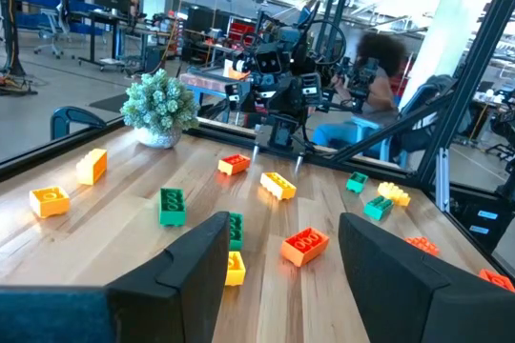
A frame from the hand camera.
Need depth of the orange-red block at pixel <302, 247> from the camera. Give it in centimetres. 39.2cm
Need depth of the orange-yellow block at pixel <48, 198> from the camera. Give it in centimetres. 36.3cm
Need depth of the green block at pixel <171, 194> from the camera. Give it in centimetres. 43.7cm
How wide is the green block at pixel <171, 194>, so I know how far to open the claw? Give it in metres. 0.032m
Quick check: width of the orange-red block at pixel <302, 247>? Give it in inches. 1.5in
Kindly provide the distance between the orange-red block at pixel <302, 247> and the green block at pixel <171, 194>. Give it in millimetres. 196mm
